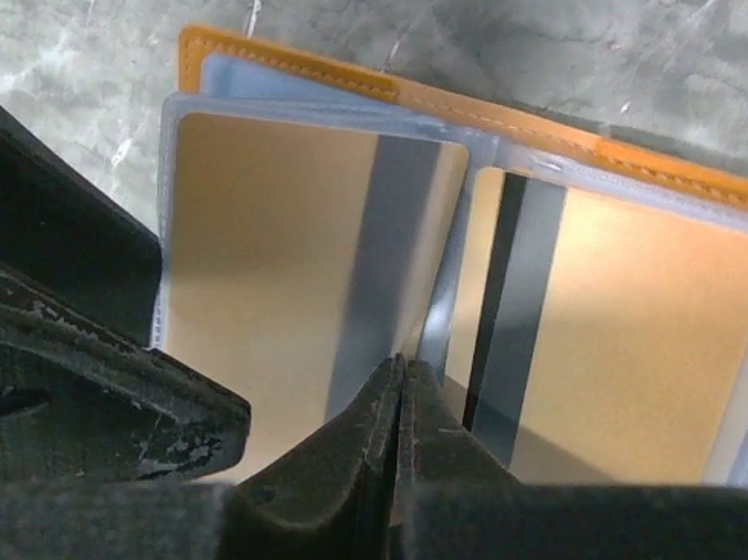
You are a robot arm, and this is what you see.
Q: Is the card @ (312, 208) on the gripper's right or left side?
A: left
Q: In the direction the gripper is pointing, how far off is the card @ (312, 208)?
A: approx. 2.5 cm
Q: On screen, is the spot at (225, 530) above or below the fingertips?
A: below
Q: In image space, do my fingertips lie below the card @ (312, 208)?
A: yes
